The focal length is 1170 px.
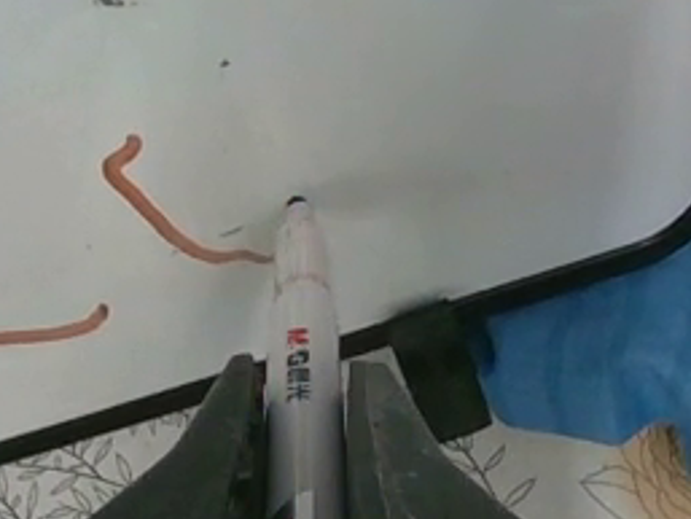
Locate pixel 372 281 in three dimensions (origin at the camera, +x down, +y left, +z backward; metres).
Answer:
(0.004, -0.005, -0.211)

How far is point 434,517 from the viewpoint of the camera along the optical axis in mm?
93

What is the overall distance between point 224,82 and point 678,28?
0.247 feet

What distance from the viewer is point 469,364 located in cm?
21.6

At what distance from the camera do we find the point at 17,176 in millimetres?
188

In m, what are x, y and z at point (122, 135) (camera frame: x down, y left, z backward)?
(-0.020, 0.036, -0.188)

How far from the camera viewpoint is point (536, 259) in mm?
213

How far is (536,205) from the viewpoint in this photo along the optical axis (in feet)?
0.679

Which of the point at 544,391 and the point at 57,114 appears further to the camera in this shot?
the point at 544,391

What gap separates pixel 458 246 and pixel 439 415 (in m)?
0.034

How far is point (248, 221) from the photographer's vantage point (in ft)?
0.656

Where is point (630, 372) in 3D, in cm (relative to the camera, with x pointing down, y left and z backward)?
(1.9, -4.9, -20.1)

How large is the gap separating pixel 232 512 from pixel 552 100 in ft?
0.394

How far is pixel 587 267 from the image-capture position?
0.701ft

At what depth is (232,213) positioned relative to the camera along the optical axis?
7.81 inches

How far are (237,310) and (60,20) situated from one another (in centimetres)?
6.2

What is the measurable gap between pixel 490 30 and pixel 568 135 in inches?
1.00

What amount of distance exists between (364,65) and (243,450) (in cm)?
9.2

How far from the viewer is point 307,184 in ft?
0.648
